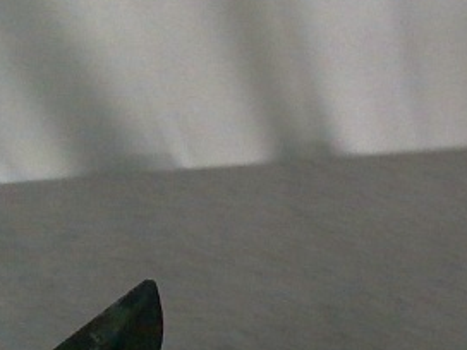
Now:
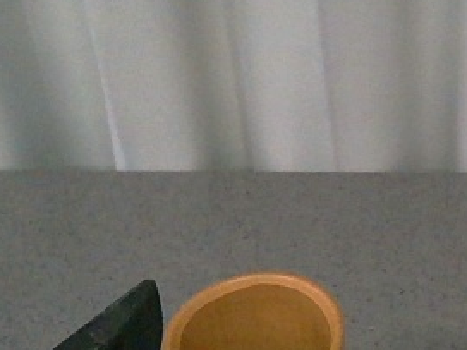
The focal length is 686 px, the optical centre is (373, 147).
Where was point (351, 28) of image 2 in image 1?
[431, 0]
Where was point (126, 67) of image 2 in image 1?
[174, 66]
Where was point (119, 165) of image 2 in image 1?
[184, 162]
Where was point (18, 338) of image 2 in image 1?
out of view
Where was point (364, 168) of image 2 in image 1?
[453, 142]
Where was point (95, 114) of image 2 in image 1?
[147, 107]
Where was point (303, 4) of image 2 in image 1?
out of view
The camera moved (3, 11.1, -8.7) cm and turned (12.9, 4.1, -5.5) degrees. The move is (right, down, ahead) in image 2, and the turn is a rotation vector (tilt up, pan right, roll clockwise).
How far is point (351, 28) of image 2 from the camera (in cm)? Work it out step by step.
In image 1: (431, 0)
Lens distortion: small
With the camera's turn undone = (431, 0) rotated by (-12.9, -4.1, 5.5) degrees = (387, 160)
Shift in y = 160 - 28 = 132 px
Pixels from centre = 160 - 147 = 13 px
Depth = (focal length * move down - pixels from centre * move ahead) / shift = (686 * 11.1 - 13 * (-8.7)) / 132 = (7614.6 - (-113.1)) / 132 = 7727.7 / 132 = 58.5 cm
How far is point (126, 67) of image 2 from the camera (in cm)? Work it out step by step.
In image 1: (174, 66)
Lens distortion: small
With the camera's turn undone = (174, 66) rotated by (-12.9, -4.1, 5.5) degrees = (122, 199)
Shift in y = 199 - 67 = 132 px
Pixels from centre = 199 - 147 = 52 px
Depth = (focal length * move down - pixels from centre * move ahead) / shift = (686 * 11.1 - 52 * (-8.7)) / 132 = (7614.6 - (-452.4)) / 132 = 8067 / 132 = 61.1 cm
